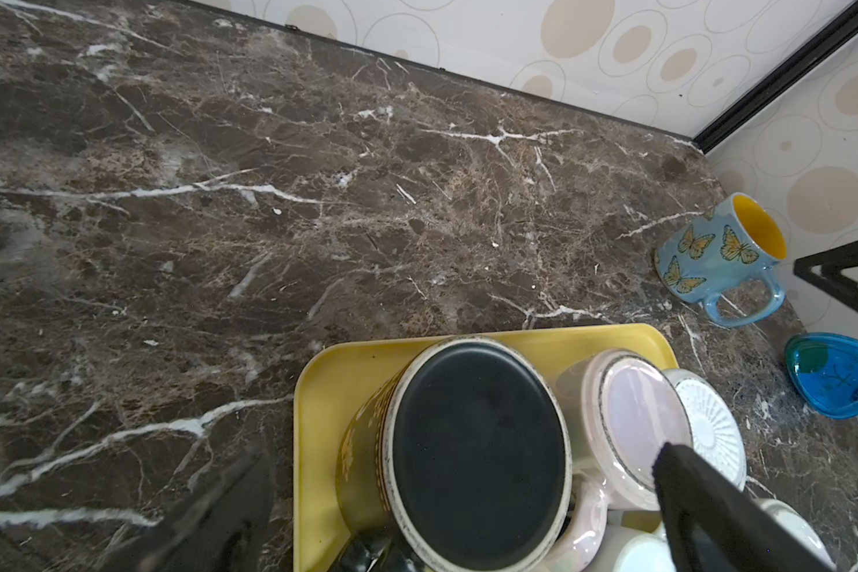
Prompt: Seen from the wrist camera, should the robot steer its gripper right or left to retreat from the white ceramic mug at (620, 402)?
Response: Left.

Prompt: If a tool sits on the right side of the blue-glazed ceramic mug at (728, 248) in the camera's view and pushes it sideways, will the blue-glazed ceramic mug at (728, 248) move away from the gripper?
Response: No.

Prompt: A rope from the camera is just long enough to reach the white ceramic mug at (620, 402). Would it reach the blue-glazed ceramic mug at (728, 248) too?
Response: No.

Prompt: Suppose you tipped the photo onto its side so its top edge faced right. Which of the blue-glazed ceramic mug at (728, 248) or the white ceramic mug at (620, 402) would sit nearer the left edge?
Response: The white ceramic mug.

